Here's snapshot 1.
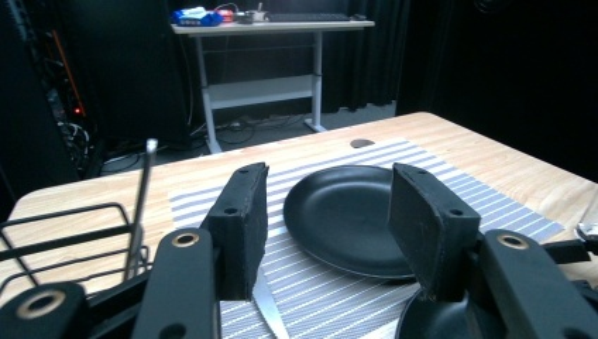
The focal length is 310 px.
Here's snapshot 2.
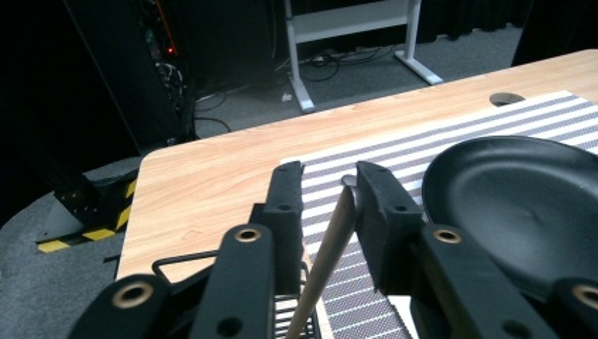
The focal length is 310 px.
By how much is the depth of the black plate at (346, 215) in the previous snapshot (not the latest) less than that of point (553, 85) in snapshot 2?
7.9 cm
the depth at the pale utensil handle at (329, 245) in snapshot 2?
9.3 cm
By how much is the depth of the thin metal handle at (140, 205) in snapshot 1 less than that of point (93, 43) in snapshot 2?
95.4 cm
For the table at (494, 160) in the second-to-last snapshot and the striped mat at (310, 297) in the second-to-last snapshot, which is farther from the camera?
The table
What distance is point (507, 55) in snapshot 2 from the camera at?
188.3 cm
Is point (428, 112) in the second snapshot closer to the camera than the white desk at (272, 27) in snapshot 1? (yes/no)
Yes
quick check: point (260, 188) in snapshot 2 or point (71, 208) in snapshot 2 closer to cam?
Point (260, 188) in snapshot 2
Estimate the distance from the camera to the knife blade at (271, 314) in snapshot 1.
28.0 cm
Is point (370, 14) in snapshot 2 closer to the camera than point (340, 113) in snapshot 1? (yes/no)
Yes
